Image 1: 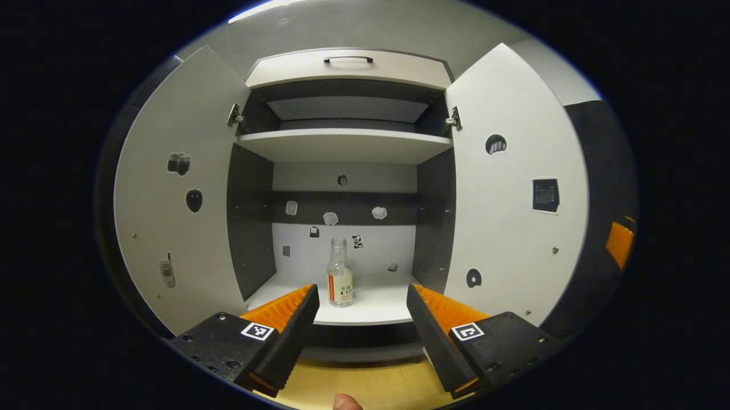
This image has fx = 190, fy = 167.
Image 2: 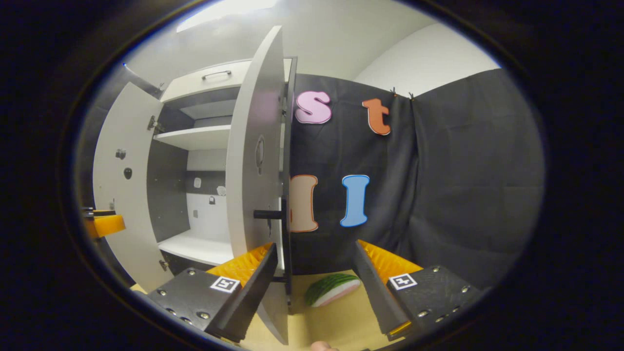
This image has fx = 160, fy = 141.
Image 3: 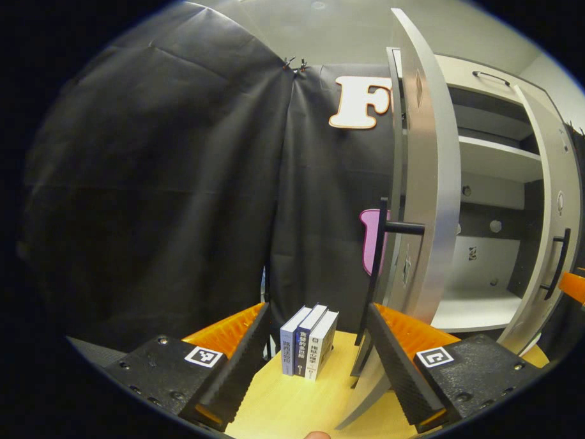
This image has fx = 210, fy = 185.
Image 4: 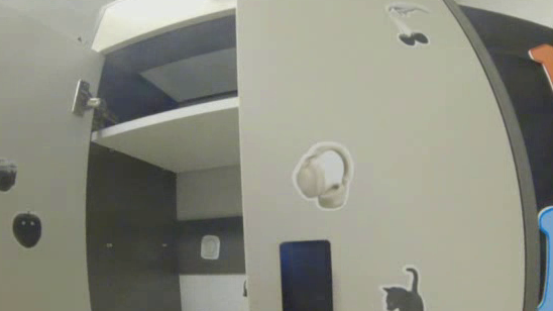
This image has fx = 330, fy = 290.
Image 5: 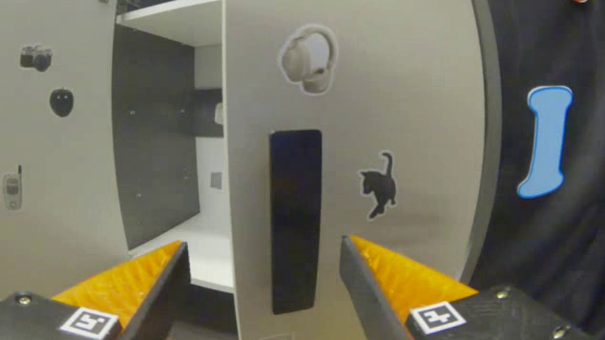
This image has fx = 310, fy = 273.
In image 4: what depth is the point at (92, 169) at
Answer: about 44 cm
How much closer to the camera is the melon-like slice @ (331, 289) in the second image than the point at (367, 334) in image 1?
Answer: 7 cm
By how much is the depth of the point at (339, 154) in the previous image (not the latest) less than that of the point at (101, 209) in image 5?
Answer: 16 cm
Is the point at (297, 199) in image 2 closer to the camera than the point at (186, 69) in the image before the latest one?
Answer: no
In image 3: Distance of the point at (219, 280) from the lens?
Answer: about 52 cm
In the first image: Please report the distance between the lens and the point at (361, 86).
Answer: about 33 cm
